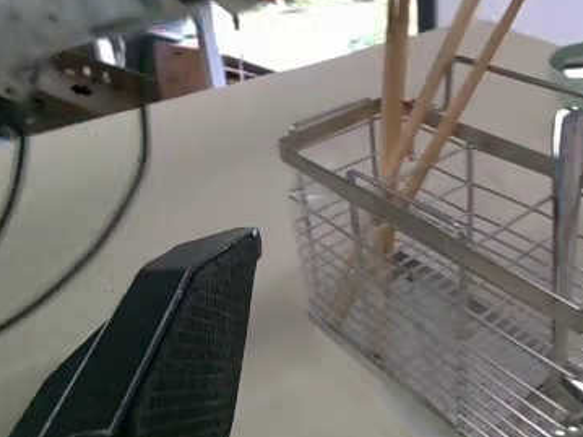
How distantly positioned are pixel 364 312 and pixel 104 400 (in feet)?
1.04

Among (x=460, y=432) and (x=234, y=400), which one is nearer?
(x=234, y=400)

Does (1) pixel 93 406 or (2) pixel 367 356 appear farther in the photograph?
(2) pixel 367 356

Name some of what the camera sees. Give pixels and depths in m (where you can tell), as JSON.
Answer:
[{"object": "metal spoon", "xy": [565, 215], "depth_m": 0.269}, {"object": "wooden chopsticks", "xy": [431, 86]}]

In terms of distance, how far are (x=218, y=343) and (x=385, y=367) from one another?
301 millimetres

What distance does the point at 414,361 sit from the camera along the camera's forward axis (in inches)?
13.70

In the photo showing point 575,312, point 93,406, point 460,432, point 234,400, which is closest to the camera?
point 93,406

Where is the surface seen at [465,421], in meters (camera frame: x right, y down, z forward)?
(0.088, 0.102, 0.316)

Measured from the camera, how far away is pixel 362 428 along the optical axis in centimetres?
35.4

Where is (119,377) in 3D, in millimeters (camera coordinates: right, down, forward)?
(-16, 15, 63)

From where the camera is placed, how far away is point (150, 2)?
0.984ft

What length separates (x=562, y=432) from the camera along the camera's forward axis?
0.928 feet

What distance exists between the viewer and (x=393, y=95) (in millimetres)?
309

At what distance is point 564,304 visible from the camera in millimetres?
210

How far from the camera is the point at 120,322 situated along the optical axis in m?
0.07

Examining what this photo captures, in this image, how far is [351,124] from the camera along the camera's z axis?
35.7 cm

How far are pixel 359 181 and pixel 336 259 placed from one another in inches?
2.97
